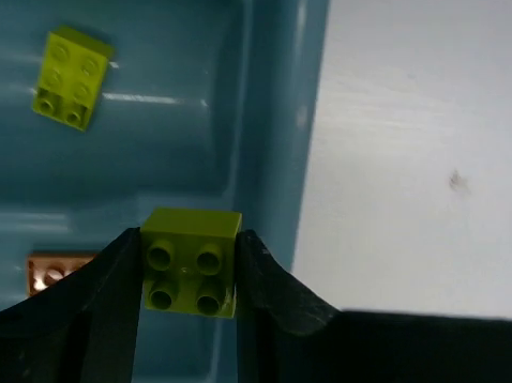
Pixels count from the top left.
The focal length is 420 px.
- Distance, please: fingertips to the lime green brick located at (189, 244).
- 1.5 centimeters
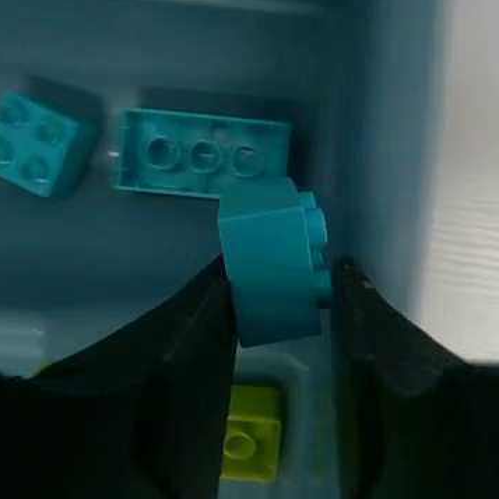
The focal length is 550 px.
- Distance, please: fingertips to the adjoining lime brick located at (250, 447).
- 9.7 centimeters
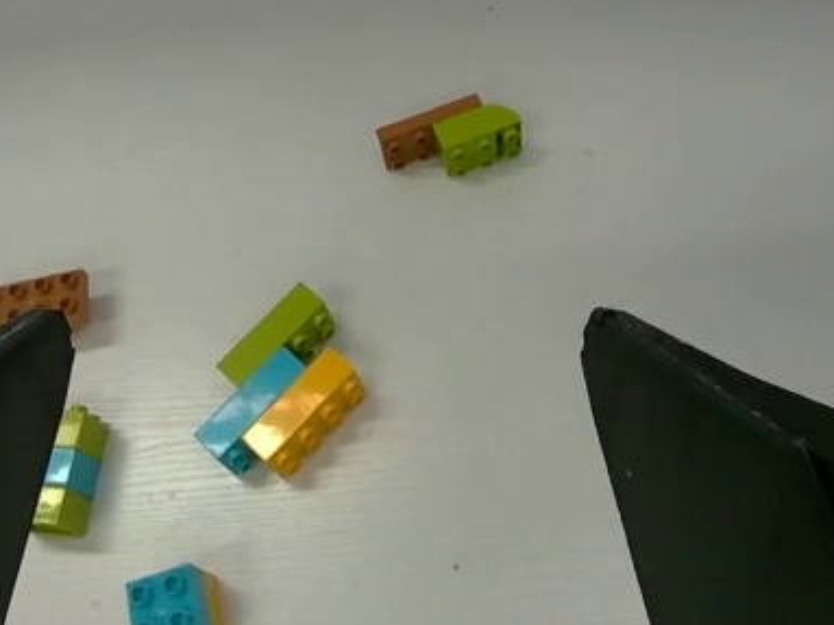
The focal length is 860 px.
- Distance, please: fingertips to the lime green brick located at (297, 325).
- 30.0 centimeters
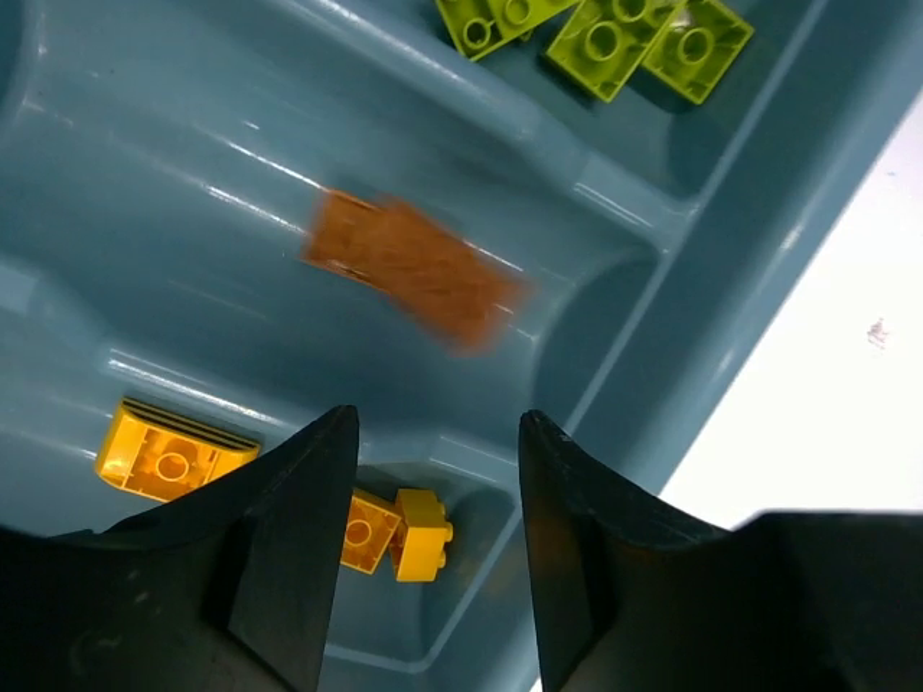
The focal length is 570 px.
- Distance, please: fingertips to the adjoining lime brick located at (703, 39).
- 18.5 centimeters
